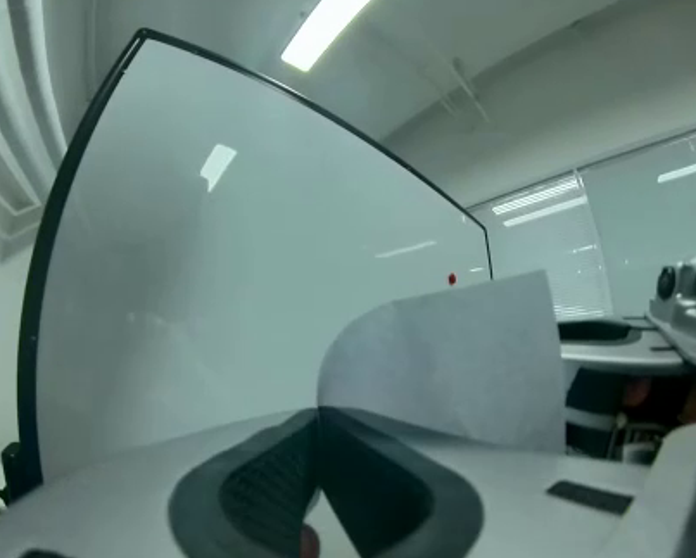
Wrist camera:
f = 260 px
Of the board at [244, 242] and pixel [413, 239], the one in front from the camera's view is the board at [244, 242].
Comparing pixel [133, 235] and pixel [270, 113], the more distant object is pixel [270, 113].
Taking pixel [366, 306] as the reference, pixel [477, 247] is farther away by 46.1 centimetres.
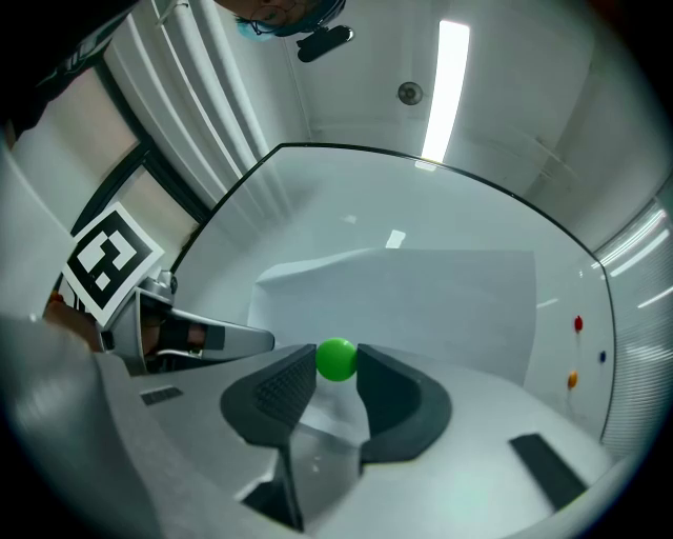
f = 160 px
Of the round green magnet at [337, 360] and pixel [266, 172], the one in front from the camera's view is the round green magnet at [337, 360].
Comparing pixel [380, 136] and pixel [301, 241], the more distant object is pixel [380, 136].
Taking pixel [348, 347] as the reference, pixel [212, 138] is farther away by 63.3 centimetres.
